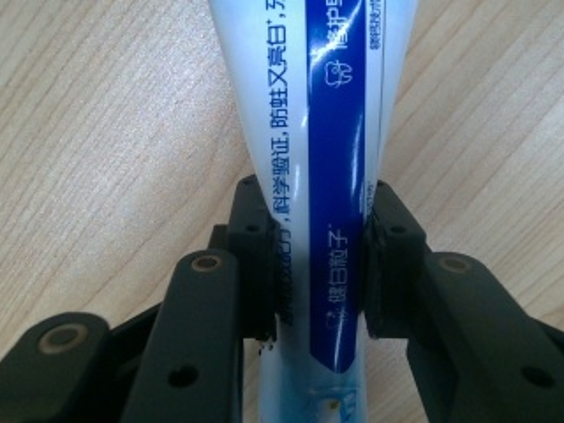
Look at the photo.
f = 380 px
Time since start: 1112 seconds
Question: Which is the closer of the two, point <252, 383> or point <483, 293>?
Answer: Looks like point <483, 293>.

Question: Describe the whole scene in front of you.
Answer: My black gripper fingers come in from both sides and close around a white tube with a dark blue stripe and Chinese text. Behind it is a pale surface with a diagonal wood grain.

Question: What depth would a depth sensor at the camera report for point <397, 282>? Roughly is fine.
Answer: 8 centimetres, roughly.

Question: At what distance from the camera does the toothpaste tube @ <326, 159> appear? Roughly is fine.
Answer: 8 centimetres.

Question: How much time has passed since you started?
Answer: 1112 seconds

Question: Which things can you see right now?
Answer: I can see a toothpaste tube, my black gripper fingers and a wood-grain surface.

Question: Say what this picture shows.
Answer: A white and blue toothpaste tube with Chinese writing is between the black fingers of my gripper, above a light wood-grain surface.

